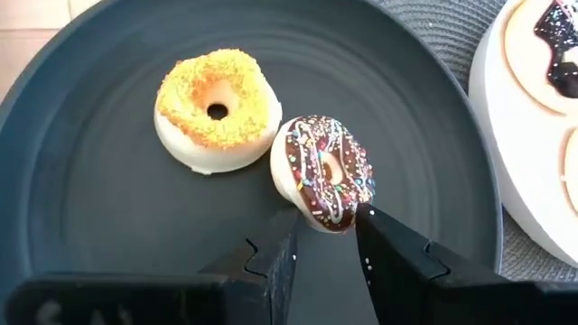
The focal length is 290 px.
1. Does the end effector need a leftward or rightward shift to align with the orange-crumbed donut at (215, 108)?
left
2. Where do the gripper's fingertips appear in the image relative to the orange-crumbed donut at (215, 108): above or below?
below
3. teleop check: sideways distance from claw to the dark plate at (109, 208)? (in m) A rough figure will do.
left 0.08
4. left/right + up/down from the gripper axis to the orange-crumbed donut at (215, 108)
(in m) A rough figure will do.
left 0.04 and up 0.04
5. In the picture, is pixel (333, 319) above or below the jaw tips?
below
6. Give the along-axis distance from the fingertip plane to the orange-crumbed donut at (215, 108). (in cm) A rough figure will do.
2
